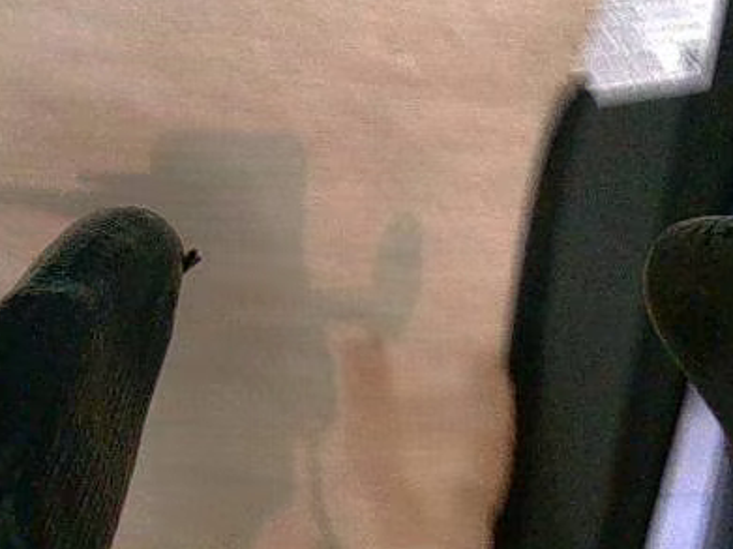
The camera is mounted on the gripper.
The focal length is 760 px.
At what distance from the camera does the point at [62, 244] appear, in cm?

8.6 centimeters

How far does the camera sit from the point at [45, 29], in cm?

18.8 centimeters

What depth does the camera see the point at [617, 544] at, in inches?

12.7 inches

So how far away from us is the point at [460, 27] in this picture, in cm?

20.2 centimeters

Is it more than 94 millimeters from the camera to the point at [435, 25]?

Yes

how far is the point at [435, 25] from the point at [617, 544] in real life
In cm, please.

23.1 centimeters

